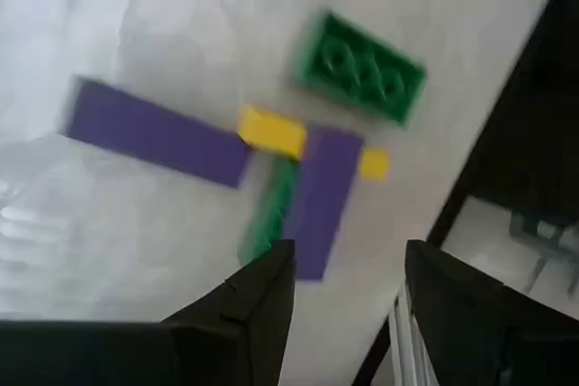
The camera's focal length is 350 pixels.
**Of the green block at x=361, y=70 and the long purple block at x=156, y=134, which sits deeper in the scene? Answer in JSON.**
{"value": "green block"}

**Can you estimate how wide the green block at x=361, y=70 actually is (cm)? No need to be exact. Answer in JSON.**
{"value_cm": 3}

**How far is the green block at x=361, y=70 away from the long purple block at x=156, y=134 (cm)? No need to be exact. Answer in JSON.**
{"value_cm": 10}

